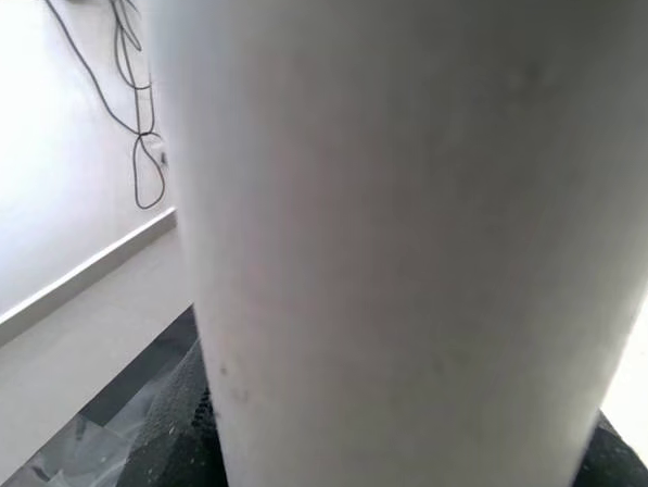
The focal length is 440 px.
(1) I want to know how far the leg at (404, 225) is from the camera.
Solution: roughly 4.6 cm
(2) So how far away from us is the spot at (611, 225) in this picture?
Solution: roughly 5.0 cm
(3) What's the camera depth reading for the spot at (610, 451)?
Solution: roughly 6.6 cm
(4) Let me know the depth of the spot at (168, 25).
Solution: roughly 4.8 cm
(5) I'd like the distance from the camera to the spot at (363, 362).
Solution: roughly 5.3 cm
(6) Find the distance between the leg at (404, 225) and the spot at (168, 25).
Solution: roughly 3.3 cm
(7) I'm wondering how far the spot at (363, 362) is from the spot at (248, 381).
Solution: roughly 1.7 cm
(8) I'm wondering how far the spot at (611, 225) is from the spot at (417, 132).
Solution: roughly 2.5 cm
